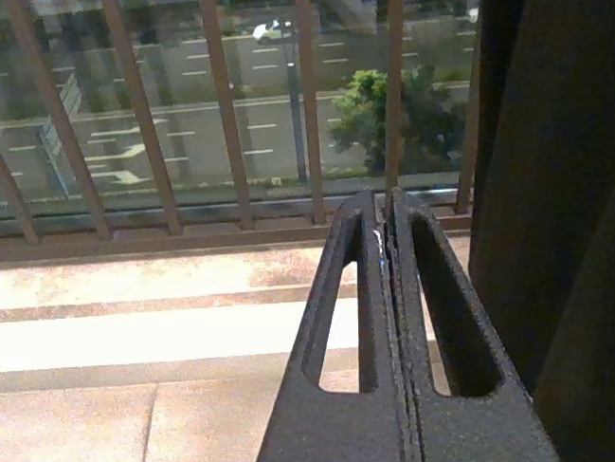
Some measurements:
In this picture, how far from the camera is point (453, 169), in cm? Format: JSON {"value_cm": 106.3}
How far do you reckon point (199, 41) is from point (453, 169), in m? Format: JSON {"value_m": 0.470}
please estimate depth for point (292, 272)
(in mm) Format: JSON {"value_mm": 1059}
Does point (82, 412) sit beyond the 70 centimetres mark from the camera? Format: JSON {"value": true}
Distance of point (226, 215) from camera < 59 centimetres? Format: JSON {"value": false}
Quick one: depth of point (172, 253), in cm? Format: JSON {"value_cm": 109.3}
